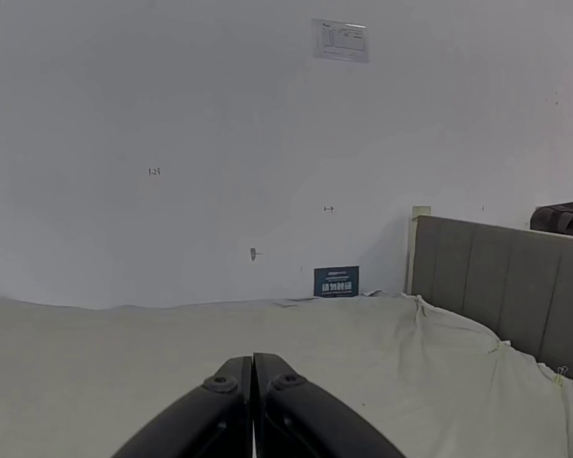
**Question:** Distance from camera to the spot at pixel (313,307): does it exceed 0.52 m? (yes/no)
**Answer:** Yes.

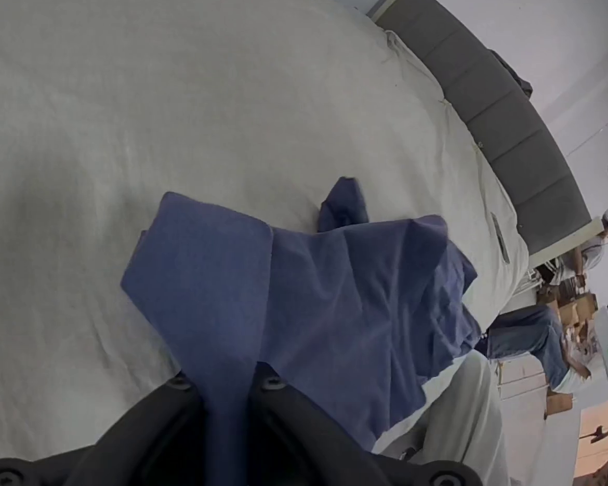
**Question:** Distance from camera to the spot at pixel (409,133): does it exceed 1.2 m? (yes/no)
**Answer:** No.

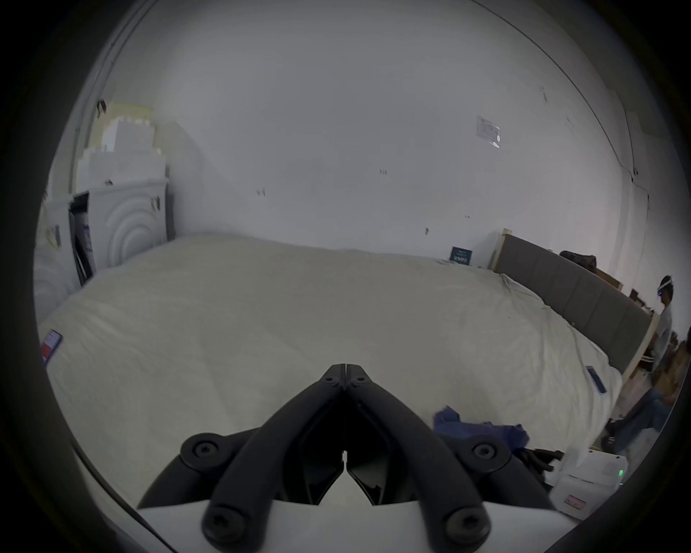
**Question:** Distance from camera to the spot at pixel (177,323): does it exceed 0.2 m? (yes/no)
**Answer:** Yes.

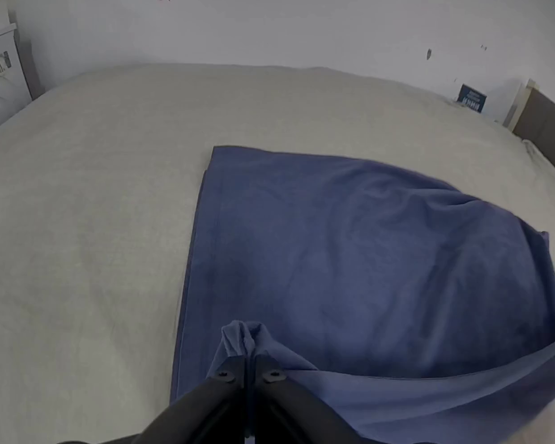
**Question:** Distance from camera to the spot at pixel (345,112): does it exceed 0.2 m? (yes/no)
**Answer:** Yes.

